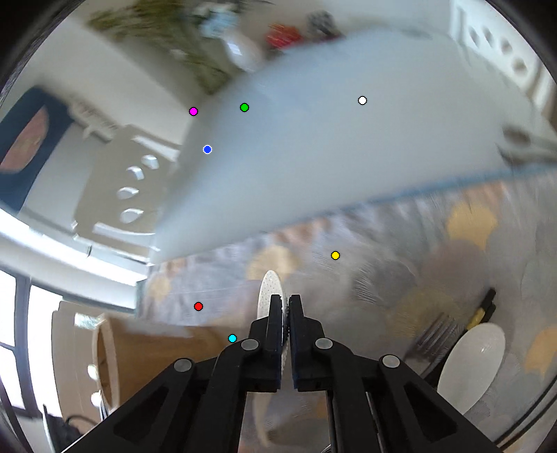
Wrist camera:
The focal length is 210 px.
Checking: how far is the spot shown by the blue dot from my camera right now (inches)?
14.8
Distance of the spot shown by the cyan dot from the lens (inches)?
7.9
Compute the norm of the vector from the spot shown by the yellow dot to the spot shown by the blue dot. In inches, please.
13.4
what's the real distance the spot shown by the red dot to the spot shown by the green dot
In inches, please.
15.6
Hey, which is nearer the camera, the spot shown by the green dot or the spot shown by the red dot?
spot shown by the red dot
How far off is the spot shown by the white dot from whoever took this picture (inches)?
9.4
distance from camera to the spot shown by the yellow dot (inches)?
7.0
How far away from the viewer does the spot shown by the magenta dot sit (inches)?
20.6
